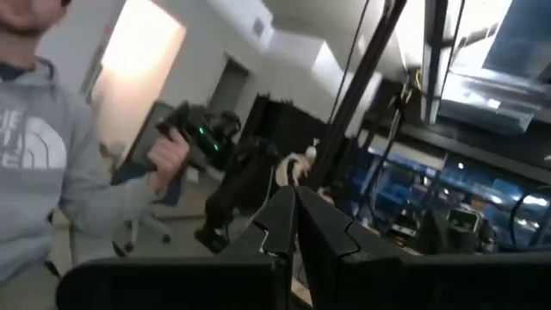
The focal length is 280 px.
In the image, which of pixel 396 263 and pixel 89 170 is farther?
pixel 89 170

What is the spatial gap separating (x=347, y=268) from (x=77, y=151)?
0.66 meters

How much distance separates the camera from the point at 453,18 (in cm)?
202.9

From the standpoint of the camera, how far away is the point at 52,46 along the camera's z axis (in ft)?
8.09

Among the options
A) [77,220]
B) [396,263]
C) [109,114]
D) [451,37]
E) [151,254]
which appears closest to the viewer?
[396,263]

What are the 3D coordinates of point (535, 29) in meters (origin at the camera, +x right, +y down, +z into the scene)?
(2.073, -0.979, 2.207)

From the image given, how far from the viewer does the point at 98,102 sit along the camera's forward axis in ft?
9.95

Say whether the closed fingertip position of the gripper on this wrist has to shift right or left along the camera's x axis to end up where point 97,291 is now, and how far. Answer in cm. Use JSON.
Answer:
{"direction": "left", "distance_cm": 3.2}

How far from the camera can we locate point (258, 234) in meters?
0.07

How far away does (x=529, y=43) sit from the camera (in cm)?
234.6

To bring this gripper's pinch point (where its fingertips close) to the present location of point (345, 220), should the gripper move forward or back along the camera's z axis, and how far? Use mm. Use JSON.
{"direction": "back", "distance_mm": 32}

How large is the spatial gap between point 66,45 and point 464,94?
14.169 ft

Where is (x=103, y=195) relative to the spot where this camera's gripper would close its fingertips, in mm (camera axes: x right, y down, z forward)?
(-374, 73, 486)

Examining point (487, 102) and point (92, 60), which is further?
point (487, 102)

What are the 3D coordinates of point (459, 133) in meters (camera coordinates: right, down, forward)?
(2.658, -0.278, 3.985)

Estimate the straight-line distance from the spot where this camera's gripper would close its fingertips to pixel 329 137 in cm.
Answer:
64.5

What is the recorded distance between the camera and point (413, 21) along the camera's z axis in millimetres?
2770

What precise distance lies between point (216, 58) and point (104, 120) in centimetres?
166.8

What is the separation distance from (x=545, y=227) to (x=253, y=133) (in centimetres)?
382.9

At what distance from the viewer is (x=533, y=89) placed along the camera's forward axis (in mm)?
2822

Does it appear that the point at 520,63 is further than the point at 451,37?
Yes

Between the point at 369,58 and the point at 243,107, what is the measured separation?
3721 mm

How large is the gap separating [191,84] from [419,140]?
3.43 meters

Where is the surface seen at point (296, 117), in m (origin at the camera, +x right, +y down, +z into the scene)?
(0.299, -0.469, 3.687)

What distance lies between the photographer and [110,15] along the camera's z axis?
2.71 metres

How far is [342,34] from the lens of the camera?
3.68 metres

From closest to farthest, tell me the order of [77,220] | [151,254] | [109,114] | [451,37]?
[77,220] < [151,254] < [451,37] < [109,114]
